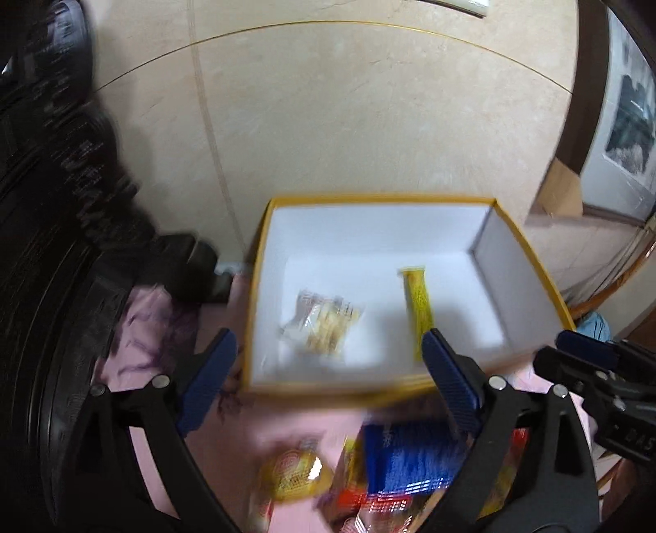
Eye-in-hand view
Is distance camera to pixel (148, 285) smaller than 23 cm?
nope

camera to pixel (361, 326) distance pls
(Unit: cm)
Around 31 cm.

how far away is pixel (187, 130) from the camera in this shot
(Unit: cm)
Looks like 23 cm.

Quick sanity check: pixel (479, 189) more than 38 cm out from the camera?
nope

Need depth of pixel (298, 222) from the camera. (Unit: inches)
Estimated at 13 in.

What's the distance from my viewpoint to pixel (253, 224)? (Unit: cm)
It's roughly 34 cm from the lens.

